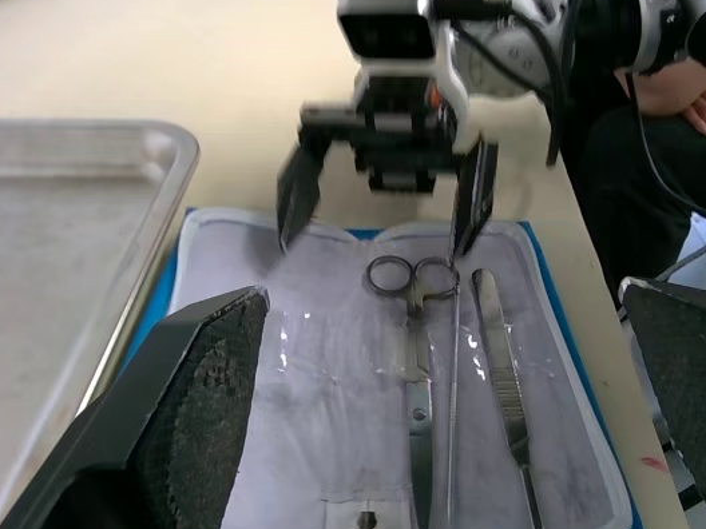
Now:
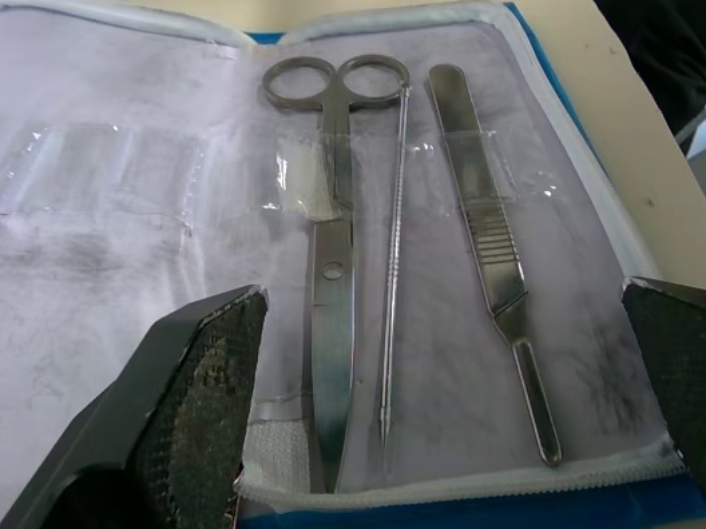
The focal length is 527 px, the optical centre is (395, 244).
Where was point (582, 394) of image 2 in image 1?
[556, 499]
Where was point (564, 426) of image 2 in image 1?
[546, 516]
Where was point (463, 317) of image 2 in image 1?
[492, 448]
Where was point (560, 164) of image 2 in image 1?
[552, 352]
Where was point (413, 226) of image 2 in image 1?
[464, 388]
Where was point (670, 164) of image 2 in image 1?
[621, 353]
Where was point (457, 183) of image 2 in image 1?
[490, 361]
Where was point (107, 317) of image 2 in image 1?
[293, 433]
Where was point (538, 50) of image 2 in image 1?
[543, 261]
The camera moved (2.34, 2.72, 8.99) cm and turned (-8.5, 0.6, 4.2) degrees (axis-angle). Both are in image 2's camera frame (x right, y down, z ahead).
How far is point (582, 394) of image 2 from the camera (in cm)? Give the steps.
In image 1: (556, 499)
Lens distortion: small
Corrected for the turn = (556, 499) rotated by (8.5, -0.6, -4.2) degrees = (556, 397)
Shift in x = 556 - 582 = -26 px
Pixels from centre = 556 - 395 = 161 px
Depth = (focal length × move right - pixels from centre × move ahead) / shift = (527 × 2.34 - 161 × 8.99) / (-26) = (1233.18 - 1447.39) / (-26) = -214.21 / (-26) = 8.2 cm
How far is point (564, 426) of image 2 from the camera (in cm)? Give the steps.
In image 1: (546, 516)
Lens distortion: small
Corrected for the turn = (546, 516) rotated by (8.5, -0.6, -4.2) degrees = (547, 412)
Shift in x = 547 - 564 = -17 px
Pixels from centre = 547 - 395 = 152 px
Depth = (focal length × move right - pixels from centre × move ahead) / shift = (527 × 2.34 - 152 × 8.99) / (-17) = (1233.18 - 1366.48) / (-17) = -133.3 / (-17) = 7.8 cm
